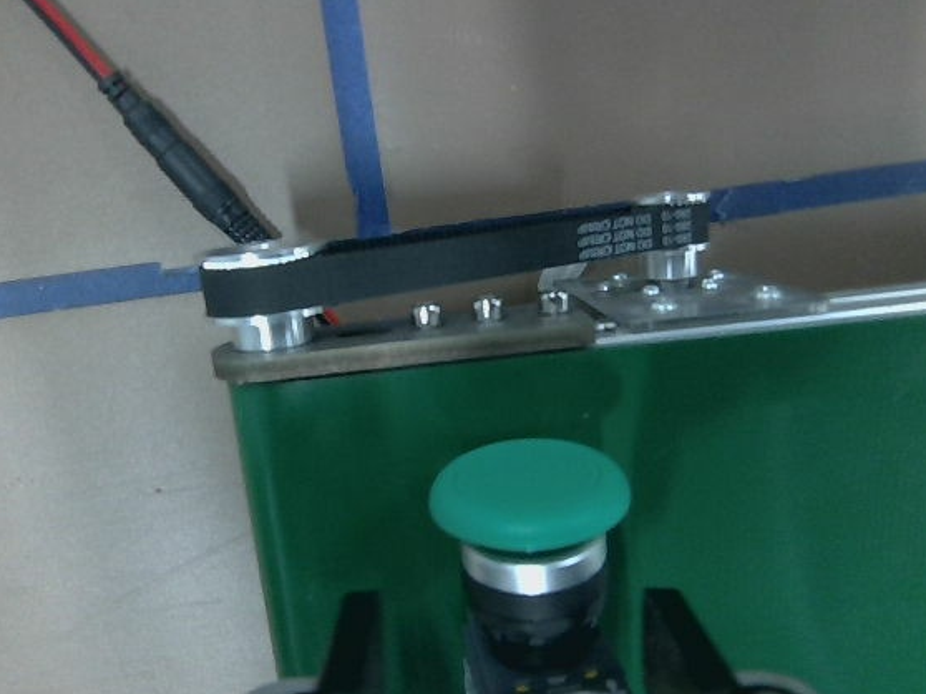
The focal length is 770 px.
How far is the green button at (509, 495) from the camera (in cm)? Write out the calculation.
Actual span ≈ 3.9 cm
Edge pixels: (430, 495), (629, 495)
Span in the image = 629 − 430 = 199 px
Distance from the camera = focal length × actual span ÷ span in the image = 770 × 3.9 ÷ 199 = 15.1 cm
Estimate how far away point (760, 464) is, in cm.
17.7
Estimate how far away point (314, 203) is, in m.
0.222
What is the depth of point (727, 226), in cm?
23.6
